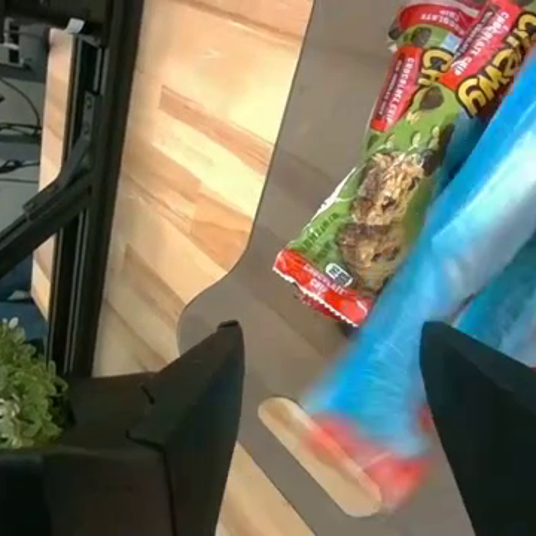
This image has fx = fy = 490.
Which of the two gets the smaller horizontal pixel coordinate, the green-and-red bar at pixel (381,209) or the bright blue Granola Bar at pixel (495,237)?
the green-and-red bar
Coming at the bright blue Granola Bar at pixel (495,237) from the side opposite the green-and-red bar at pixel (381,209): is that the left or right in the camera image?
right
